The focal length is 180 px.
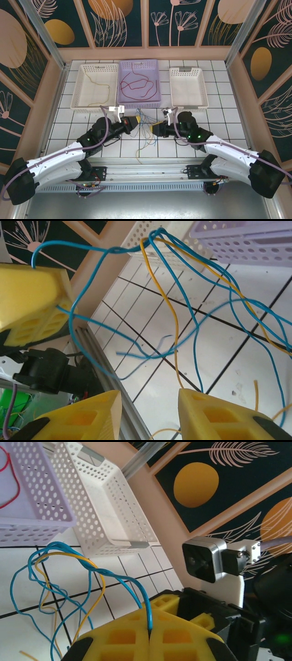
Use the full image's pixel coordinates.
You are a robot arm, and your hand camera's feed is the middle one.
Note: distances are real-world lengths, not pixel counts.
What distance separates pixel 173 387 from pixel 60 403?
16.02 inches

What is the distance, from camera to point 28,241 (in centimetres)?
54.3

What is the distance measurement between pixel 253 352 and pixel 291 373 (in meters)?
0.041

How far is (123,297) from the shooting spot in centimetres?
53.0

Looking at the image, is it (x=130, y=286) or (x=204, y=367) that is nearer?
(x=204, y=367)

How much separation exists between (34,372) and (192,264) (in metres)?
0.362

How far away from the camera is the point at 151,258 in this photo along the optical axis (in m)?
0.410

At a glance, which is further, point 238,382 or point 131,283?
point 131,283

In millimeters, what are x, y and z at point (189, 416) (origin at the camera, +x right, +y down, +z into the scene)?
(17, 33, 71)

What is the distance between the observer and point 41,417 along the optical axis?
0.065 m

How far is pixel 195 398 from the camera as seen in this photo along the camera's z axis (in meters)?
0.079

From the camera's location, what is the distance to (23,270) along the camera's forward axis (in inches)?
3.60

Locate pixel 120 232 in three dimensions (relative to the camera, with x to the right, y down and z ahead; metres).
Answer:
(-0.091, -0.361, 0.648)

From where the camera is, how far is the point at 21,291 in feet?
0.302

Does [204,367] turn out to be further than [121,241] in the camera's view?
No

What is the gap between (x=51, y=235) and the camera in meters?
0.563

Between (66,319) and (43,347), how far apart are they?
2.133 ft
